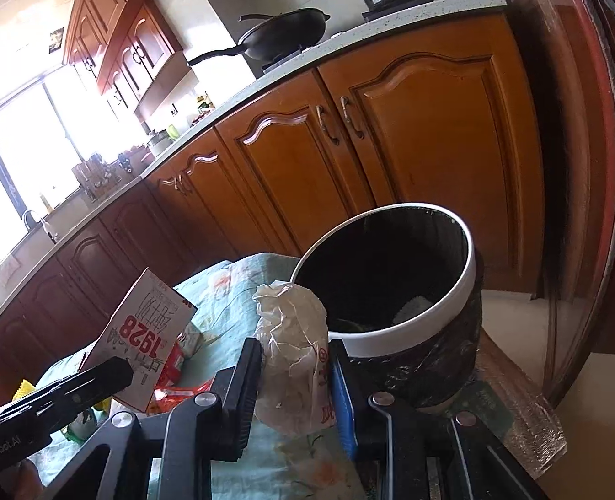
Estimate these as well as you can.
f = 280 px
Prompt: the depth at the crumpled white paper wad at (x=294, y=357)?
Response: Approximately 10.5 cm

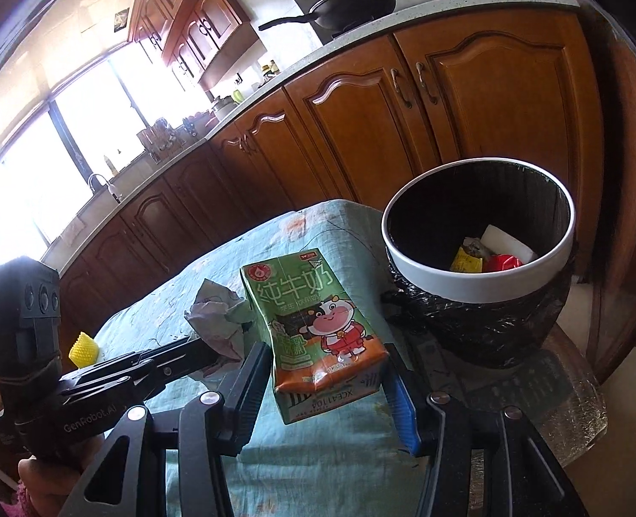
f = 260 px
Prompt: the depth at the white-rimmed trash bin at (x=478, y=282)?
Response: Approximately 15.5 cm

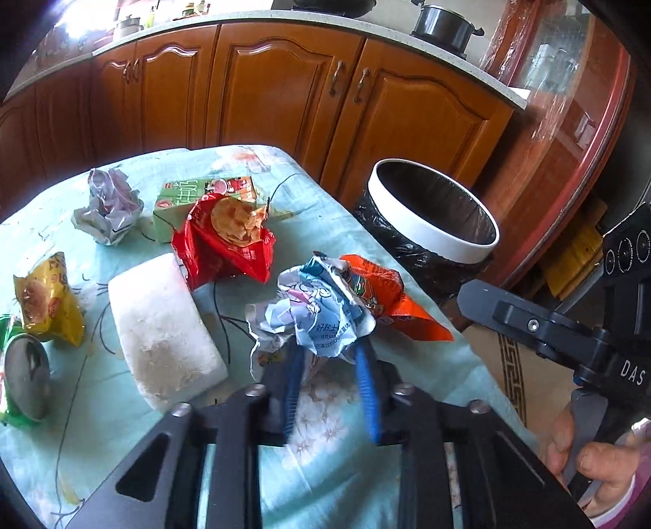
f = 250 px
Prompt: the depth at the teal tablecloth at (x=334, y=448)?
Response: Approximately 11.7 cm

